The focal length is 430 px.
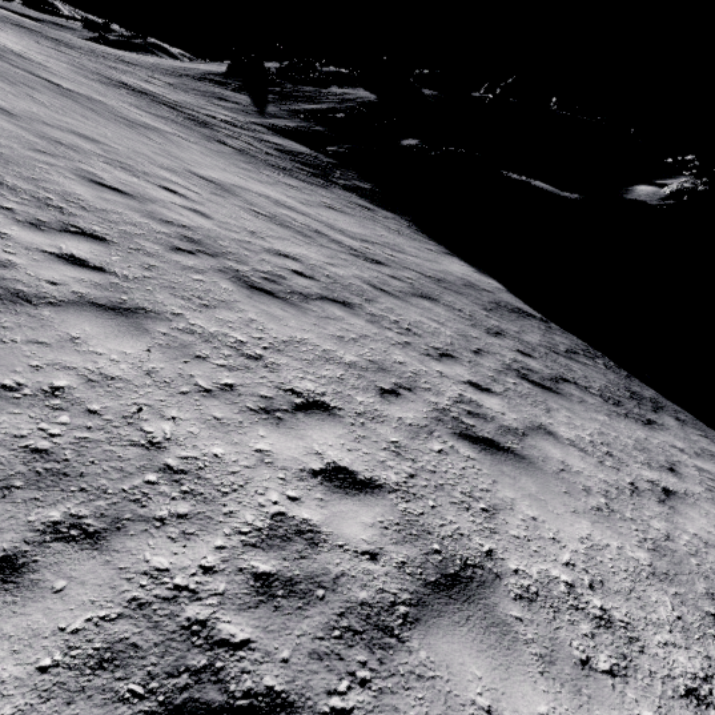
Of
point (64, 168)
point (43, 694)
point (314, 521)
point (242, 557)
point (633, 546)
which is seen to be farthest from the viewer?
point (64, 168)

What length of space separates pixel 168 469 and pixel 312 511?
1.04 m

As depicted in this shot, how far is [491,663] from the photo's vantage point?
2526 mm

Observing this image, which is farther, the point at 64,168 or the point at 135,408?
the point at 64,168

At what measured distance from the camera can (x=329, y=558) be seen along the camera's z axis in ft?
9.05

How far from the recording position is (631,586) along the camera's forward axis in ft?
12.6

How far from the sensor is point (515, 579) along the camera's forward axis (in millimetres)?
3288

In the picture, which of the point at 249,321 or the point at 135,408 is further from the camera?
the point at 249,321

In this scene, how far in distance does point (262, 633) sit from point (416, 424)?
3133 millimetres

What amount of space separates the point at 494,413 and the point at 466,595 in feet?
12.2

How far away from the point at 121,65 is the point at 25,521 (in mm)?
39588

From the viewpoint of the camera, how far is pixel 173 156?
14.2 meters

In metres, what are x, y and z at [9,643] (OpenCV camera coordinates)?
(-1.43, 1.19, 1.74)

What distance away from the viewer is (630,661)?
9.83ft

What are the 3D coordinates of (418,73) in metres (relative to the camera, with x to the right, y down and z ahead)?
(6.92, -31.31, 49.13)

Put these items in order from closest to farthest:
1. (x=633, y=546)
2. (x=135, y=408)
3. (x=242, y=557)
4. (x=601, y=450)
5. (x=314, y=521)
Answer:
1. (x=242, y=557)
2. (x=314, y=521)
3. (x=135, y=408)
4. (x=633, y=546)
5. (x=601, y=450)

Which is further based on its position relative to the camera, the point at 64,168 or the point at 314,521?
the point at 64,168

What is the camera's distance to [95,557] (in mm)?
2188

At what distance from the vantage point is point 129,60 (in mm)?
36706

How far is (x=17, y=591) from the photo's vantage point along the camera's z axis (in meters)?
1.92

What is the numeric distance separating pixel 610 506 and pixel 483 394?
241 cm

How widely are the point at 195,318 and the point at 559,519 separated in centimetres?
465

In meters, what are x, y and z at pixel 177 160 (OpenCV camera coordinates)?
(-5.56, -6.07, 13.85)
